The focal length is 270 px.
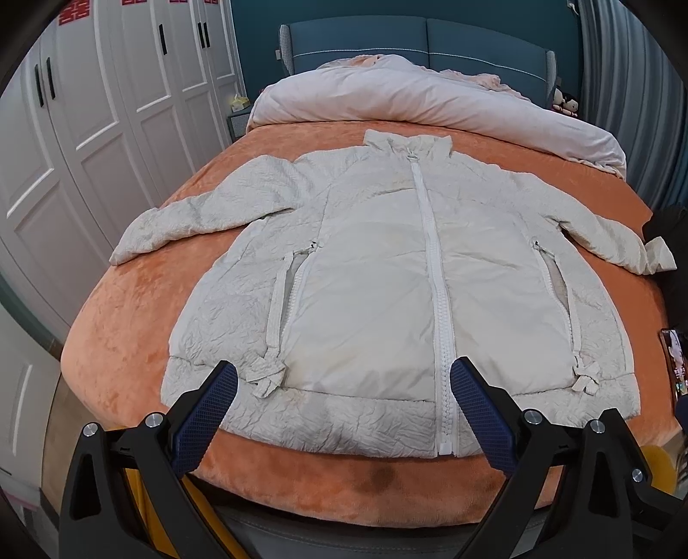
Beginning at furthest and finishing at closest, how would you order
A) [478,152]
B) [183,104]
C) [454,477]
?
[183,104] → [478,152] → [454,477]

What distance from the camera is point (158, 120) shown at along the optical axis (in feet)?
3.037

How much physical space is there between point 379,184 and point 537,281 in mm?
301

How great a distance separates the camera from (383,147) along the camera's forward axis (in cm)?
54.4

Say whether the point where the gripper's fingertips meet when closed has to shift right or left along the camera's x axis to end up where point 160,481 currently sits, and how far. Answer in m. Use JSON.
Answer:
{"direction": "left", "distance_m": 0.045}

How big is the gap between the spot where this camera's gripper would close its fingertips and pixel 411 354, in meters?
0.085

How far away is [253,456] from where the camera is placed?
19.4cm

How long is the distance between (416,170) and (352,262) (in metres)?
0.306

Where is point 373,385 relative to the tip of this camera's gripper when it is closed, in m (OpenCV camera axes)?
(0.021, 0.036, 0.053)

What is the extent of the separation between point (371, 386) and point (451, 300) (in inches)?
4.51

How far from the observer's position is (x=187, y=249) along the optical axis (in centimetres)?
39.9

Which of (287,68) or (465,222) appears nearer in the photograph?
(465,222)

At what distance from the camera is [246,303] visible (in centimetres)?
25.7

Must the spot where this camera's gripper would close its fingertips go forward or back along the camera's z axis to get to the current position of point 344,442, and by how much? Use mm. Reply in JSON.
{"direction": "forward", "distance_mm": 32}

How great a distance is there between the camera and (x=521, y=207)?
369 mm

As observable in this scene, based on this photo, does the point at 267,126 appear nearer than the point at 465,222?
No

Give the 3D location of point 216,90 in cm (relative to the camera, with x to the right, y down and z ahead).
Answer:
(-89.5, -138.1, 130.6)

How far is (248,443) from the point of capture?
20.2 centimetres

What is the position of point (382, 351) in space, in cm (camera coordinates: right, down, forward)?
(2.9, 4.9, 19.8)

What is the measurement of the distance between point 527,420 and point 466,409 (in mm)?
33

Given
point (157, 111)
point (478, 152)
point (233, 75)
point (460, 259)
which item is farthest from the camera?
point (233, 75)

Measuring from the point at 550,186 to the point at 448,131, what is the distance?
477 mm

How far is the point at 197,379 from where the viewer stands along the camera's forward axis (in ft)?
0.683

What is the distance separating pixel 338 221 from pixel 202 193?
387 millimetres

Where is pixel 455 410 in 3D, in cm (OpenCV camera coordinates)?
(8.2, 9.1, 17.1)

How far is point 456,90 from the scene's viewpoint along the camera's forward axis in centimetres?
68.6

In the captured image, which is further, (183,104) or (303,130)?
(183,104)
